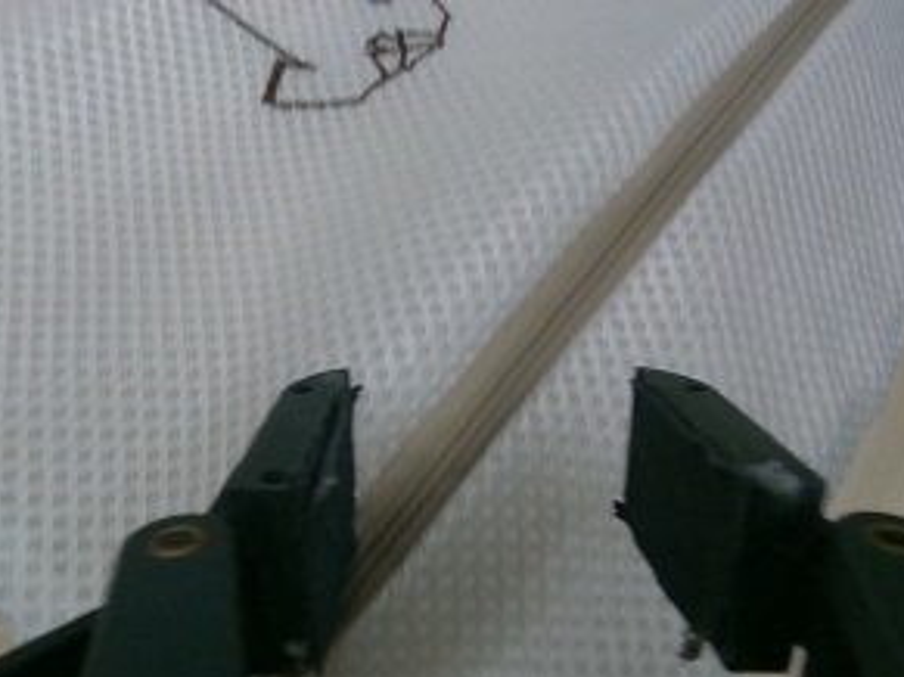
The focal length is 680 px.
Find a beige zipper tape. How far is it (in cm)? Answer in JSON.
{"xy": [402, 501], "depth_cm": 11.4}
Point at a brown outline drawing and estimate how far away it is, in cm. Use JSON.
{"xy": [389, 41], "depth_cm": 17.8}
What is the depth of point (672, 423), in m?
0.085
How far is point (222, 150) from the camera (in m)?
0.158
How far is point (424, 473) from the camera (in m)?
0.117
